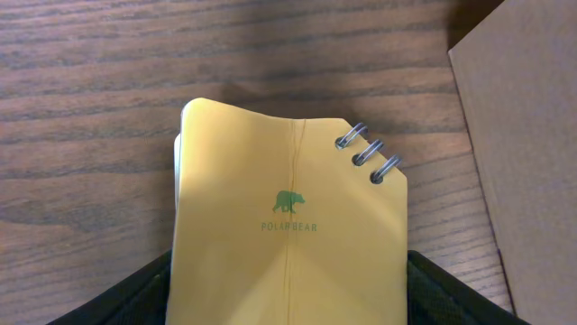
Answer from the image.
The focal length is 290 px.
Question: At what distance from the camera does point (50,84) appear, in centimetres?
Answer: 12.1

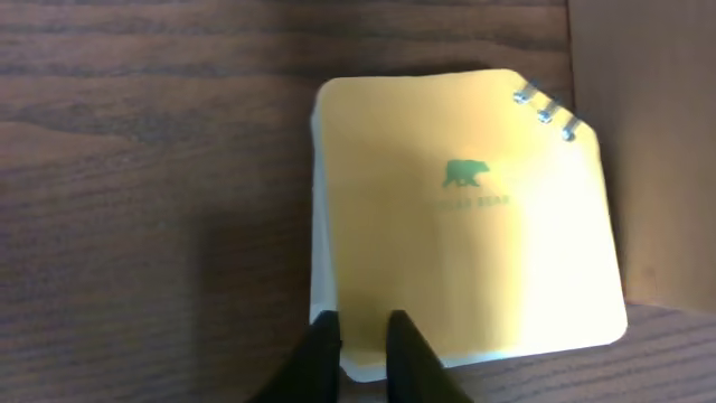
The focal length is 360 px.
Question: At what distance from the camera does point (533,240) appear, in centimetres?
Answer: 10.2

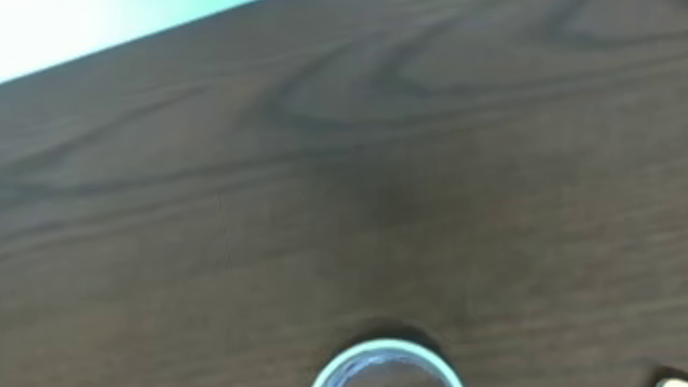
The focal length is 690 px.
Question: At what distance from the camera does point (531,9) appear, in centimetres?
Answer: 48.4

